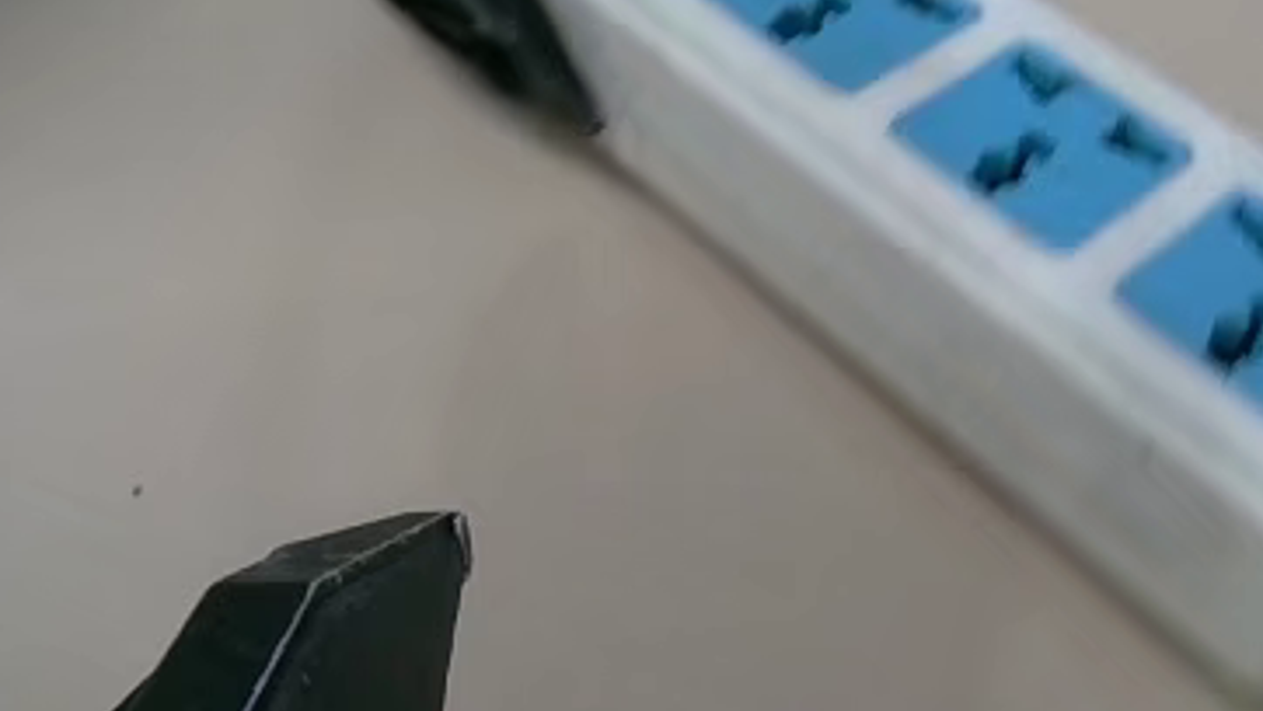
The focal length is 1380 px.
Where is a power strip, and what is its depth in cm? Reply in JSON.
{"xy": [1170, 343], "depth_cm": 19.4}
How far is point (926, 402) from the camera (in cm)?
22.3
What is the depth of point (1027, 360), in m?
0.199
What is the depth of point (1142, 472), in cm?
19.3
